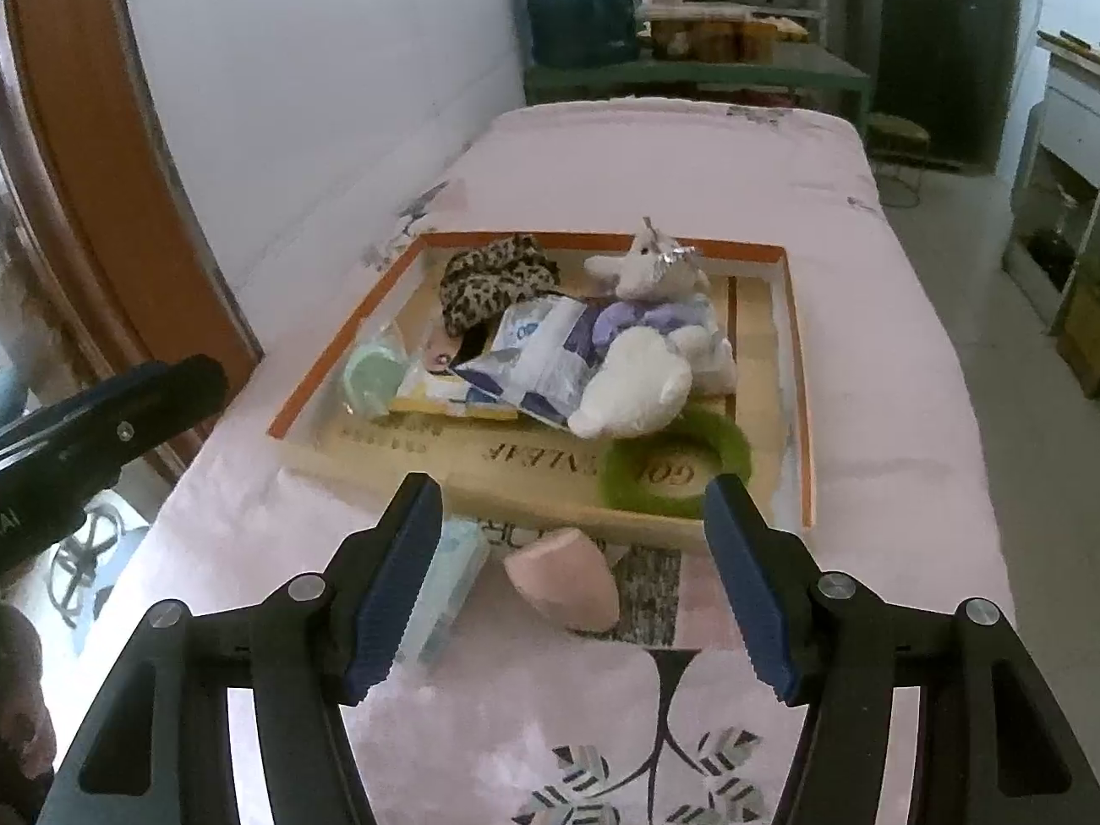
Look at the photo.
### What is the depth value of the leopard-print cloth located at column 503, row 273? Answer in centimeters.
34.2 cm

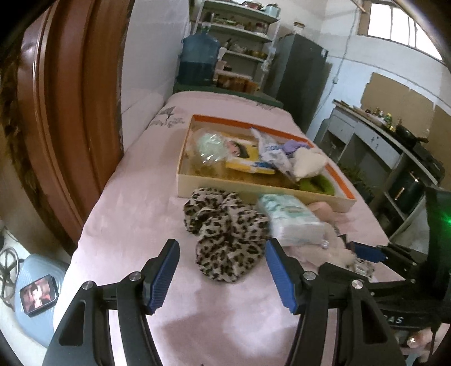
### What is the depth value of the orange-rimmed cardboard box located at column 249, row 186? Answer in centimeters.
20.1 cm

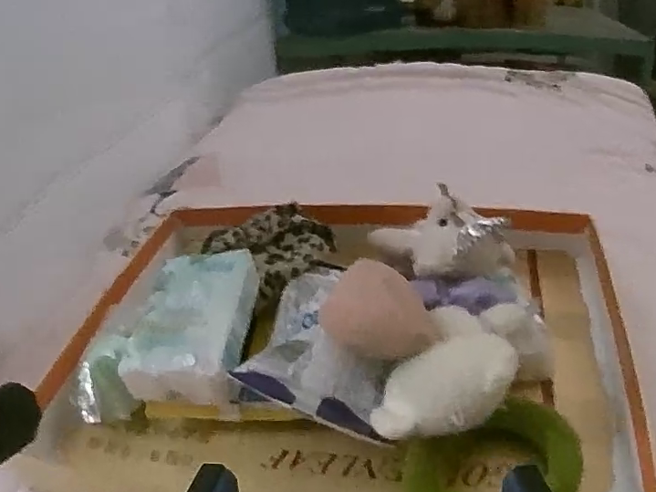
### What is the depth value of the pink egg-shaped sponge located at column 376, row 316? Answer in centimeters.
22.9 cm

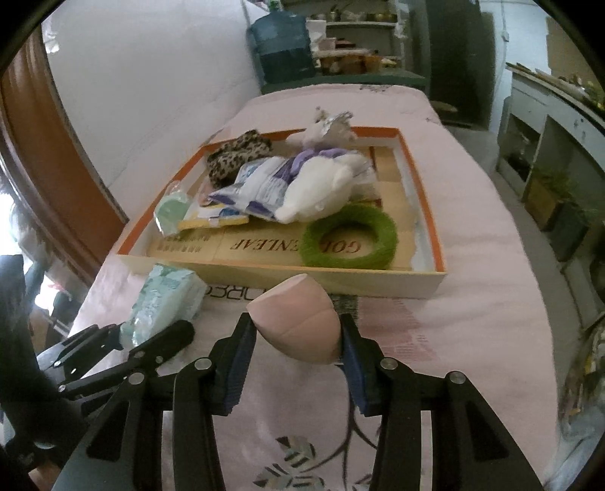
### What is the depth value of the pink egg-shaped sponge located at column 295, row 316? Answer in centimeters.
10.3 cm

